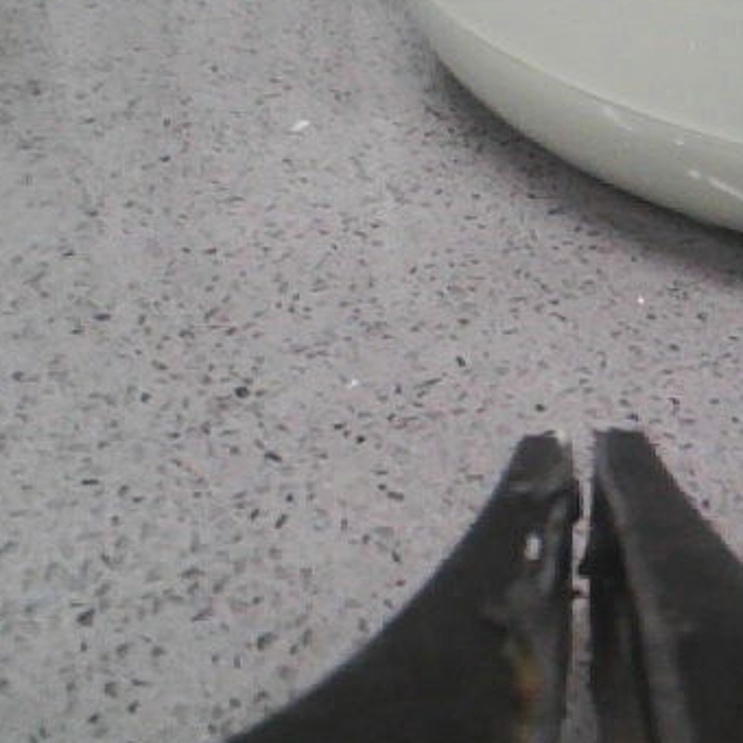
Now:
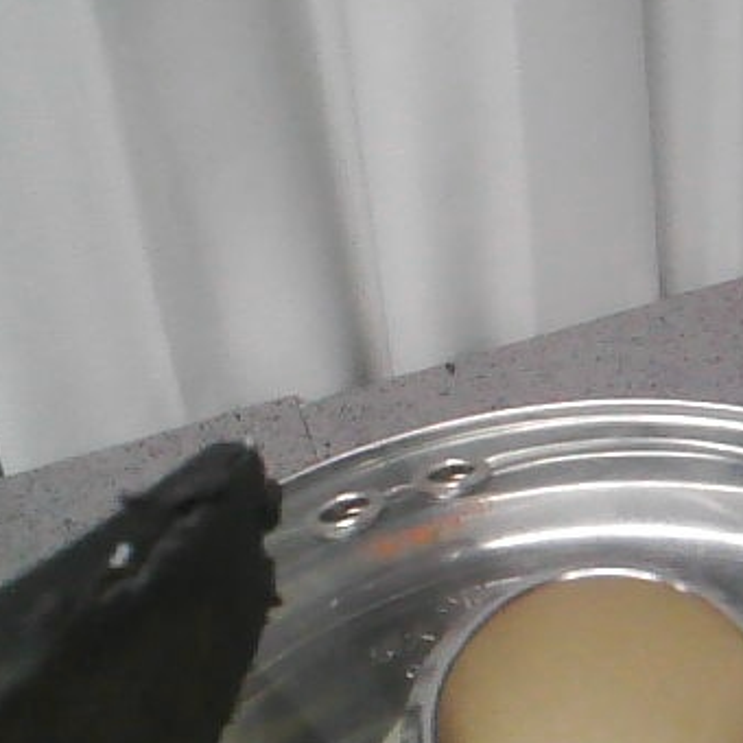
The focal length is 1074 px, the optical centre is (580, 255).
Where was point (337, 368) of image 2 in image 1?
out of view
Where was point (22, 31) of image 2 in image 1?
out of view
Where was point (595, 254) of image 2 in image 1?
out of view
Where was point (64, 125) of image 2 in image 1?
out of view
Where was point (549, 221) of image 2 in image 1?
out of view
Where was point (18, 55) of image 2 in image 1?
out of view
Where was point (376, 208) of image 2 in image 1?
out of view
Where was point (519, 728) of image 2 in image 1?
out of view
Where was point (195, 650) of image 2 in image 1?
on the gripper
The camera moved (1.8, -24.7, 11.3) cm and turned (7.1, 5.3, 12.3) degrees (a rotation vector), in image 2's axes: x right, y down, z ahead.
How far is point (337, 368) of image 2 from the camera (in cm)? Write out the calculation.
In image 1: out of view, so can't triangulate
Depth by eye ≈ 53.5 cm
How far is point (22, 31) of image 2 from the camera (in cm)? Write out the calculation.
In image 1: out of view, so can't triangulate
Depth by eye ≈ 40.3 cm
